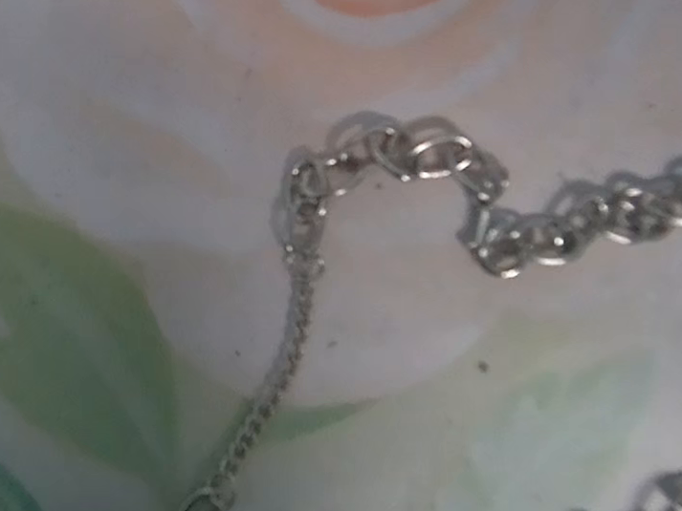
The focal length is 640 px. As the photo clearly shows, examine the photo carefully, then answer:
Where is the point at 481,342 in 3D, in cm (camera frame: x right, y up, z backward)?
(1.7, -1.1, -10.2)

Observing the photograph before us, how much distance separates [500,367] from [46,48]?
76mm

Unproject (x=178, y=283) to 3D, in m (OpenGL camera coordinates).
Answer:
(-0.023, -0.004, -0.090)

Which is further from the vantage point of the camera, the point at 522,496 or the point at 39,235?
the point at 522,496

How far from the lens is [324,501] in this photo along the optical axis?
10.0 cm

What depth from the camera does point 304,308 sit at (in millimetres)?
95

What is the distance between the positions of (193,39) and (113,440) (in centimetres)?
5.5

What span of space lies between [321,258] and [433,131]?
2.2 cm

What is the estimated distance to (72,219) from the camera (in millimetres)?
85

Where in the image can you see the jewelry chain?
(614, 210)

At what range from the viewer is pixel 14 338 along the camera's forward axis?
0.085 meters

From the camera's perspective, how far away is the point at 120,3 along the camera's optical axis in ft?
0.267

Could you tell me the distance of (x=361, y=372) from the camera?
0.323 ft

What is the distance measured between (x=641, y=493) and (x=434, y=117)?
57mm

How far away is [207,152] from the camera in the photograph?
8.8 centimetres

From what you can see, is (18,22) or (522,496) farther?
(522,496)

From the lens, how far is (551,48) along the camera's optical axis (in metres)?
0.097
